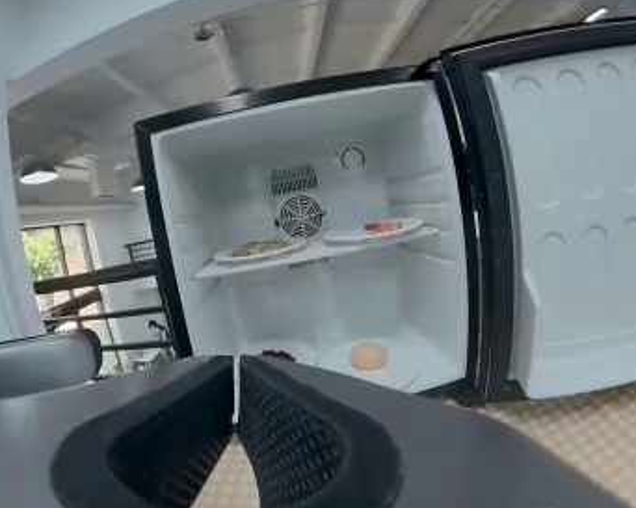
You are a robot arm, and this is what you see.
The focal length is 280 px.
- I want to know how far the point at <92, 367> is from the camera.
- 0.11 m.
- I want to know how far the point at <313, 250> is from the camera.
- 0.42 m.
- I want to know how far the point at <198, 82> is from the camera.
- 3.33 m.
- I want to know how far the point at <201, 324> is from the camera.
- 0.36 m.
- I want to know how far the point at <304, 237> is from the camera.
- 0.54 m.
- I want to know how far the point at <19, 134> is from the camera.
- 2.09 m.
